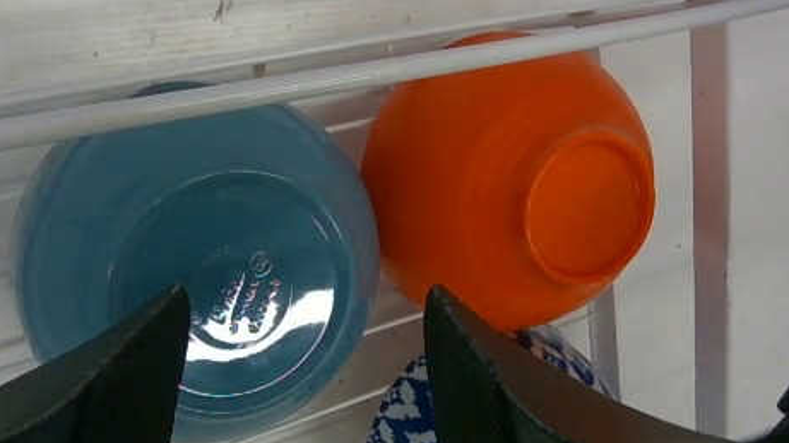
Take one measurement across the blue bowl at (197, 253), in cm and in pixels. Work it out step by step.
True size ~ 10.1 cm
Edges: (19, 313), (376, 250)
Size in the image = sqrt((376 - 19)**2 + (313 - 250)**2) = 363 px
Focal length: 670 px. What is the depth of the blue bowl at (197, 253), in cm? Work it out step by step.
Depth = focal length * true size / size in the image = 670 * 10.1 / 363 = 18.6 cm
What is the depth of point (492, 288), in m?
0.213
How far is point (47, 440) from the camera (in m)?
0.078
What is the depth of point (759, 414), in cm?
43.6
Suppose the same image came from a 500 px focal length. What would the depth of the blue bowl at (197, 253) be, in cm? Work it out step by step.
Depth = focal length * true size / size in the image = 500 * 10.1 / 363 = 13.9 cm
